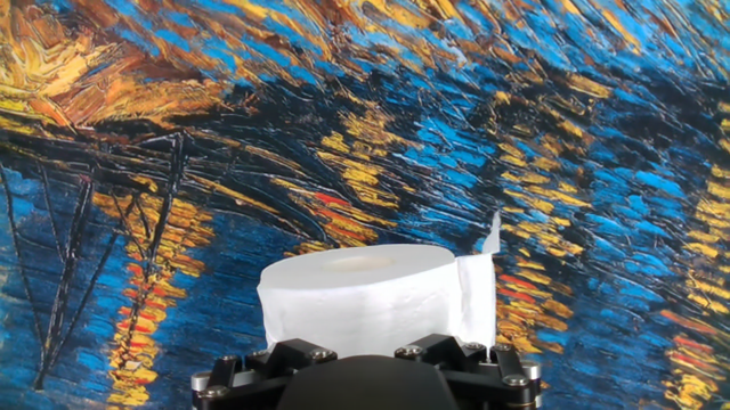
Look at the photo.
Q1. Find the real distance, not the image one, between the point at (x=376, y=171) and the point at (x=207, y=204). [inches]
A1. 4.7

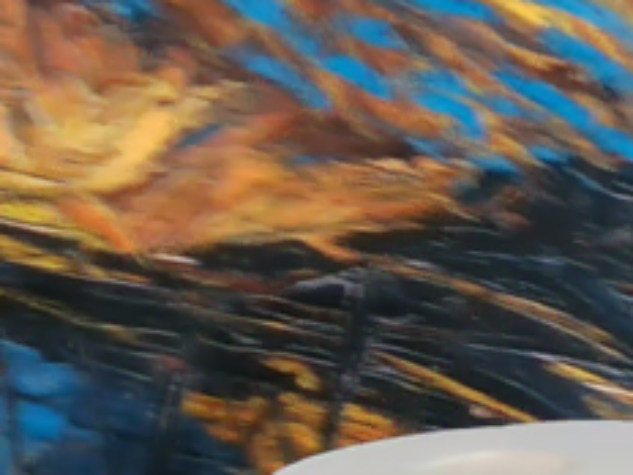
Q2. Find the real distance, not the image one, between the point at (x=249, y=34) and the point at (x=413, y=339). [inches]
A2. 4.4

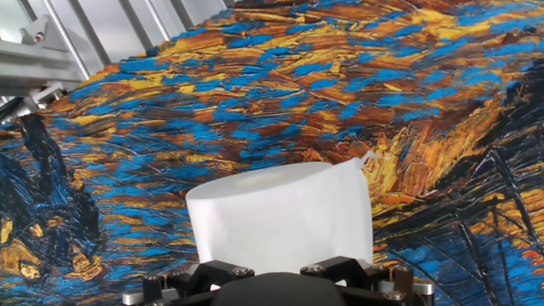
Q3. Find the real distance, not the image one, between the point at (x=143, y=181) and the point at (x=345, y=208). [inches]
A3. 7.3

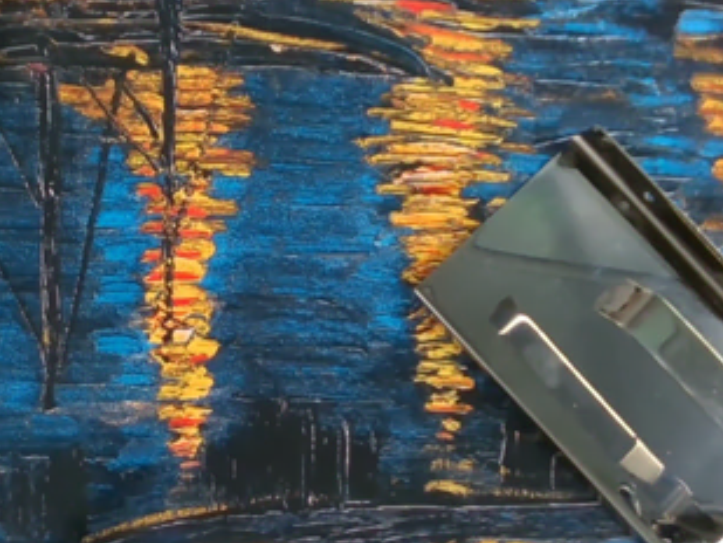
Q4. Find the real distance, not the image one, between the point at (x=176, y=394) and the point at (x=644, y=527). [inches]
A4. 8.0

